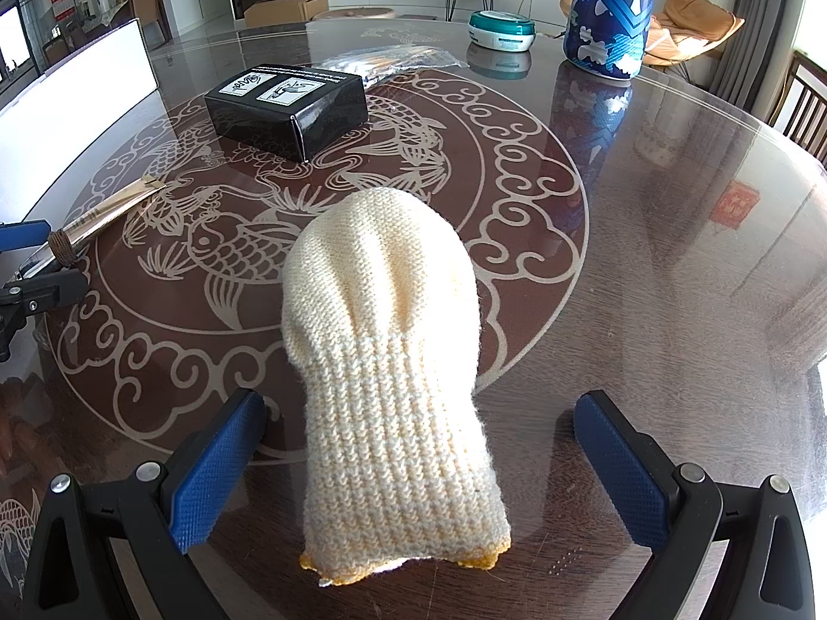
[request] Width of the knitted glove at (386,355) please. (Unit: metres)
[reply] 0.044 m.
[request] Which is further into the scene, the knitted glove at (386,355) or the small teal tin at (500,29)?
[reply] The small teal tin.
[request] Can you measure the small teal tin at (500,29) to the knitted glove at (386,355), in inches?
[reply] 14.2 in.
